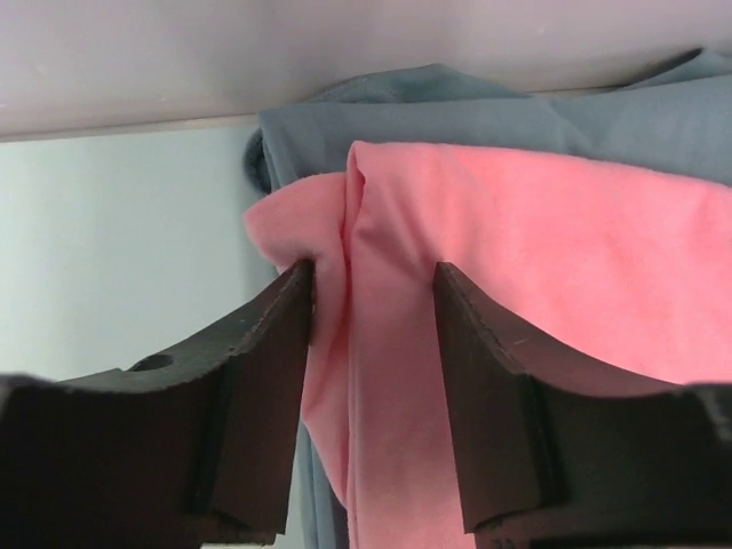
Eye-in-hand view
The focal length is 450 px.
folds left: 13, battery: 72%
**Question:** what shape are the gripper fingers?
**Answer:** They are wide at the base and taper to narrow tips.

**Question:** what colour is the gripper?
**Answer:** Black or very dark grey

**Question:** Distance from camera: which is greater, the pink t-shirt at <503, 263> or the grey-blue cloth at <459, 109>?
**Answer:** grey-blue cloth

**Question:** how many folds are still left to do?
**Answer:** 13 folds

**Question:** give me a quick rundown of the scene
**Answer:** Two pieces of fabric are layered on a pale, flat surface, a pink one over a grey-blue one. The gripper's two fingers are at the bottom of the view, on either side of a fold in the top piece. A pale raised edge or wall runs along the back.

